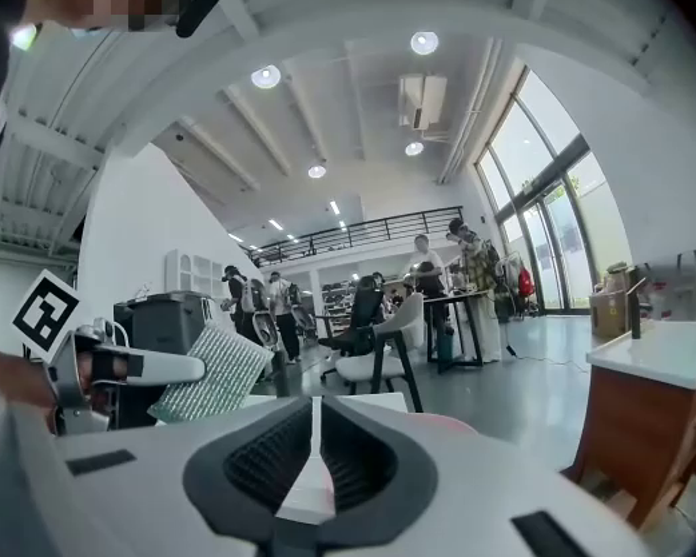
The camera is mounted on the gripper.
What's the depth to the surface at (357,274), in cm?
That's 591.5 cm.
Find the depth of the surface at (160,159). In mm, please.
That's 1985 mm.
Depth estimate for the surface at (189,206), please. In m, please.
Somewhere near 2.588 m.
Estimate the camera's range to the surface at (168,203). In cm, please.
Around 214.6 cm.
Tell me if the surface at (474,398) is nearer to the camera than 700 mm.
Nope.
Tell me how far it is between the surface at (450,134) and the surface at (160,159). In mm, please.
Roughly 6192 mm in a straight line.
